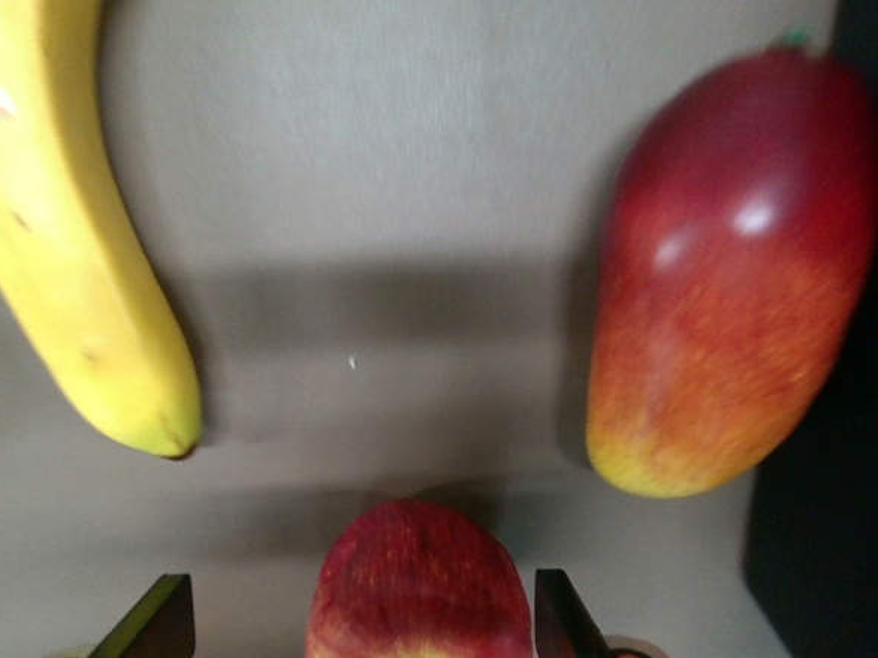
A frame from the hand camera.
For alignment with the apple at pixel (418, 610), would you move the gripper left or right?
Right.

